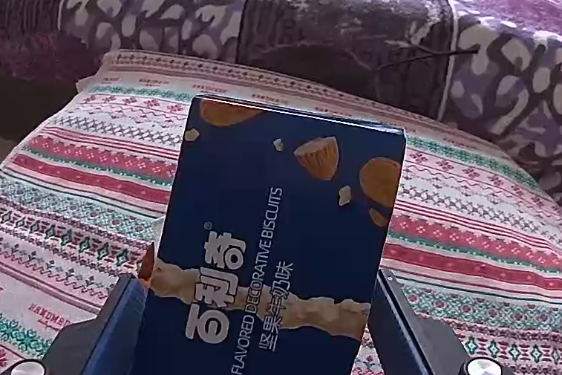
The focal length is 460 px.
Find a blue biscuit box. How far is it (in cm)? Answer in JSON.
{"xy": [266, 262], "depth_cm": 10.6}
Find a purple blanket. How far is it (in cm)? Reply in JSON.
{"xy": [407, 4], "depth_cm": 52.5}
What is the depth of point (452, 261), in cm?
33.5
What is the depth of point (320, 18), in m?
0.53
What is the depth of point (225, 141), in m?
0.11
